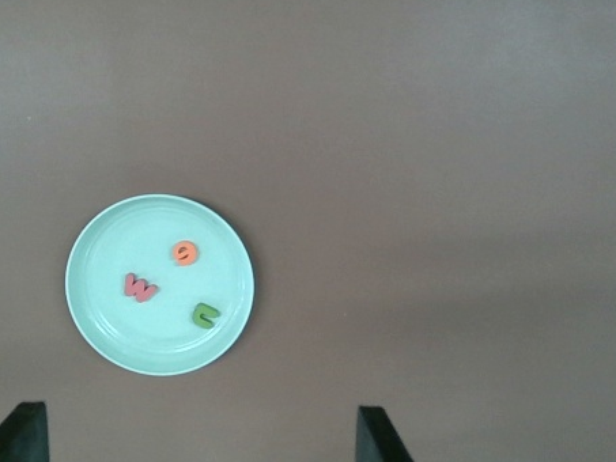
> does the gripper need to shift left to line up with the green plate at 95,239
yes
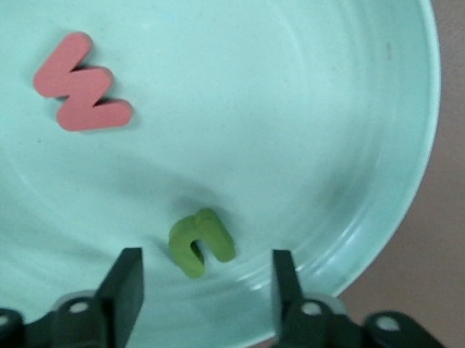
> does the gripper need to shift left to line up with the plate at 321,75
no
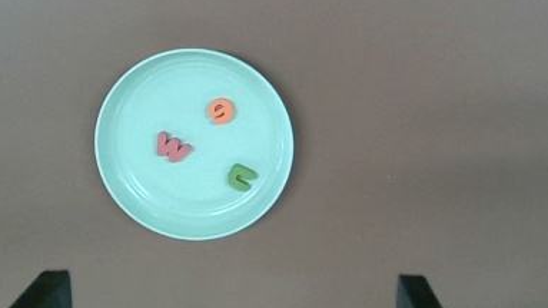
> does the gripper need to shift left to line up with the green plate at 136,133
yes
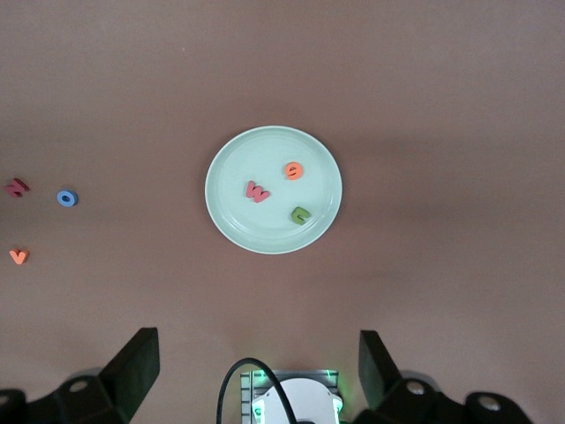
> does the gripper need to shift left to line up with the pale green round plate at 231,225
yes
